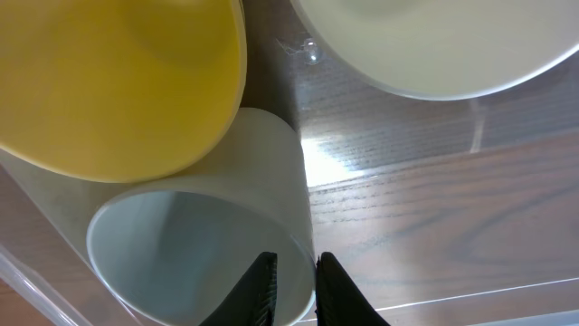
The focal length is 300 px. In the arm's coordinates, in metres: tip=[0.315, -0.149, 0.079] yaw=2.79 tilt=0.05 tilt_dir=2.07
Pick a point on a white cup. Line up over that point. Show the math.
White cup: pixel (182, 232)
Where the gripper would land: (284, 149)
Offset right in the image ≈ -0.050 m
Offset up in the image ≈ -0.020 m
Image right, in the arm's axes = (cos(yaw), sin(yaw)) = (cos(2.79), sin(2.79)) = (-0.939, 0.344)
Image up, in the arm's axes = (-sin(yaw), cos(yaw)) = (-0.344, -0.939)
Move = offset right × image right + offset up × image up = -0.050 × (-0.939, 0.344) + (-0.020) × (-0.344, -0.939) = (0.054, 0.002) m
Goal = tip + move = (0.315, -0.149) + (0.054, 0.002) = (0.369, -0.147) m
Length of the move = √(0.054² + 0.002²) = 0.054 m
Lined up before moving (within 0.02 m)? 0.054 ≥ 0.02, so no
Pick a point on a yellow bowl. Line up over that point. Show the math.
Yellow bowl: pixel (164, 43)
Where the gripper would land: (284, 149)
Offset right in the image ≈ -0.056 m
Offset up in the image ≈ 0.060 m
Image right, in the arm's axes = (cos(yaw), sin(yaw)) = (cos(2.79), sin(2.79)) = (-0.939, 0.344)
Image up, in the arm's axes = (-sin(yaw), cos(yaw)) = (-0.344, -0.939)
Move = offset right × image right + offset up × image up = -0.056 × (-0.939, 0.344) + 0.060 × (-0.344, -0.939) = (0.032, -0.076) m
Goal = tip + move = (0.315, -0.149) + (0.032, -0.076) = (0.347, -0.225) m
Length of the move = √(0.032² + (-0.076)²) = 0.082 m
Lined up before moving (within 0.02 m)? 0.082 ≥ 0.02, so no
